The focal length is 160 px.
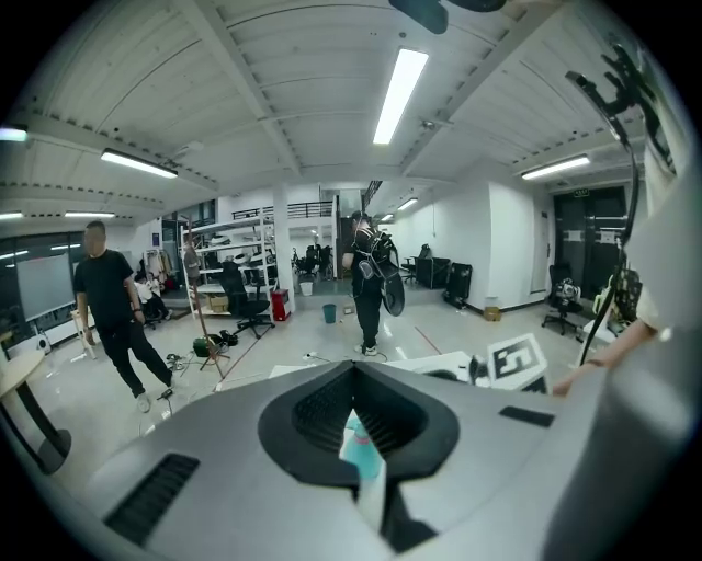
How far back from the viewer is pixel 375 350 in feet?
6.56

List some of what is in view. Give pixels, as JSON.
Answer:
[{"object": "bottle", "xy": [359, 443]}]

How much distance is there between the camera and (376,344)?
218.0 centimetres

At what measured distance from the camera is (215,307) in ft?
9.39

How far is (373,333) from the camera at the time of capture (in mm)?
1934
